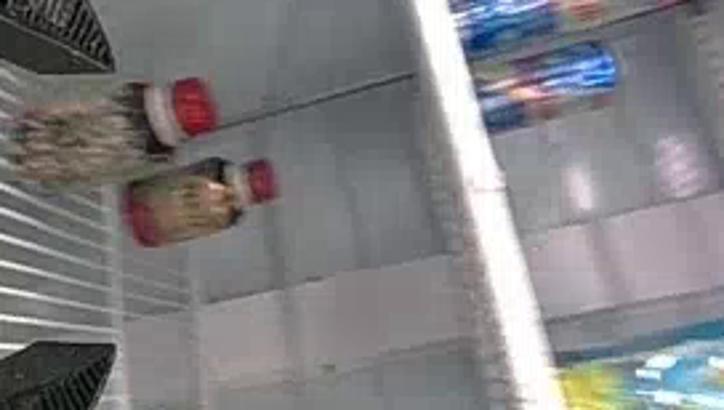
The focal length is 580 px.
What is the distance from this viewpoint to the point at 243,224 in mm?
655

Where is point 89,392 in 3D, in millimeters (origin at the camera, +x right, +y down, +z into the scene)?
(-73, 50, 148)

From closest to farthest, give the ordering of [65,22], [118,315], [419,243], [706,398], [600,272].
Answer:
[65,22] → [706,398] → [118,315] → [600,272] → [419,243]

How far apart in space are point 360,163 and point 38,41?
517 millimetres

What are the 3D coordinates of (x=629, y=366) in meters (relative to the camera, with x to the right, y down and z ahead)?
(0.119, 0.072, 0.269)

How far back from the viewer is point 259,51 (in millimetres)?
530

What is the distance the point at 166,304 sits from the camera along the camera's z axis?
0.613 metres

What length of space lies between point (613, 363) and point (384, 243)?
35.9 cm

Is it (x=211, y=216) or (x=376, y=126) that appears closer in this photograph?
(x=211, y=216)

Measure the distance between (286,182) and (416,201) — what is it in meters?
0.149

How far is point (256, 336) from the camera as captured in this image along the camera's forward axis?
59.4 centimetres

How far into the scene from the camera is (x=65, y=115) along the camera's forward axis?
13.80 inches

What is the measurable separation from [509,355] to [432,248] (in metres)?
0.377

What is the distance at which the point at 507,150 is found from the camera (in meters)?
0.619

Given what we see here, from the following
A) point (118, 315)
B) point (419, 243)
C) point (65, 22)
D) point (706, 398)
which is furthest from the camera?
point (419, 243)

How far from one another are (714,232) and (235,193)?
0.433m

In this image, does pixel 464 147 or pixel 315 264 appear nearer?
pixel 464 147

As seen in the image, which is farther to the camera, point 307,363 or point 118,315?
point 307,363

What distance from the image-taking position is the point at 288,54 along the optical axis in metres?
0.543

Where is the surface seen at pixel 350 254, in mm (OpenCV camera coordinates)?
(-14, 53, 624)

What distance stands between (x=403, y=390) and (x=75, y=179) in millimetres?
368

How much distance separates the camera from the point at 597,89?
44.3cm

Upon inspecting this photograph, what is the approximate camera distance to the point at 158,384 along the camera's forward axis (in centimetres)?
60.1
